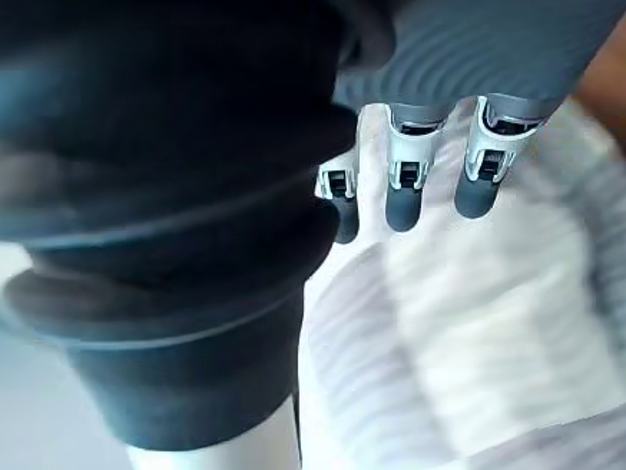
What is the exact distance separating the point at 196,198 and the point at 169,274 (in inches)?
0.52

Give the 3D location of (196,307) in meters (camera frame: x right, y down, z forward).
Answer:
(-0.016, 0.010, 0.060)

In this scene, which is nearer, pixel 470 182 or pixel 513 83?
pixel 513 83

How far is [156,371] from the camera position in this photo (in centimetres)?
6.5

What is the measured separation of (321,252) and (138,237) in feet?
0.092

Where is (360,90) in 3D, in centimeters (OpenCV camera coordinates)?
(0.9, -2.8, 8.3)

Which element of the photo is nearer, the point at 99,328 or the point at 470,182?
the point at 99,328

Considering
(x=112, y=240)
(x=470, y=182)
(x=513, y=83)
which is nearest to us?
(x=112, y=240)

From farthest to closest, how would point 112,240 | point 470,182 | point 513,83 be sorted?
1. point 470,182
2. point 513,83
3. point 112,240

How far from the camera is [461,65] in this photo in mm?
77

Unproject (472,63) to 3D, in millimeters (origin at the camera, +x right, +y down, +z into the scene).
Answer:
(29, -31, 77)

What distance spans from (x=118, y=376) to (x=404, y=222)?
172 millimetres

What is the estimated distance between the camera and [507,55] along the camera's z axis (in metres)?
0.076

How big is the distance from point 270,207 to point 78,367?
39 mm

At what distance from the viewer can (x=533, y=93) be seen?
3.58 inches

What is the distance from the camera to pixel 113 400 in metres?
0.068

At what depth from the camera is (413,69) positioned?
7.7cm

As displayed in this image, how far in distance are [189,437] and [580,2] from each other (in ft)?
0.308

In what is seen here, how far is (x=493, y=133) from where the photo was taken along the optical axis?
13.5 centimetres

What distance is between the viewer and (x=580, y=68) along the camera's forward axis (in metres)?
0.085

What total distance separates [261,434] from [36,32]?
0.211 ft

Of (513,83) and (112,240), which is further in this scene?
(513,83)

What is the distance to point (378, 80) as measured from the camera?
81 mm
